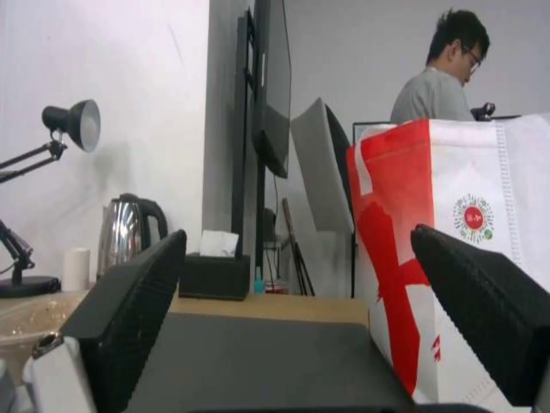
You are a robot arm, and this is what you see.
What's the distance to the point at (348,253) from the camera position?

349.5 cm

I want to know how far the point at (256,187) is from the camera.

170.2 cm

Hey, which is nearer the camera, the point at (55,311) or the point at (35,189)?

the point at (55,311)

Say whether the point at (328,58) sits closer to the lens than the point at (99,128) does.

no

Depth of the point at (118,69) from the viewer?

103.3 cm

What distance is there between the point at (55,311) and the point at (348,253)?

329.2 cm

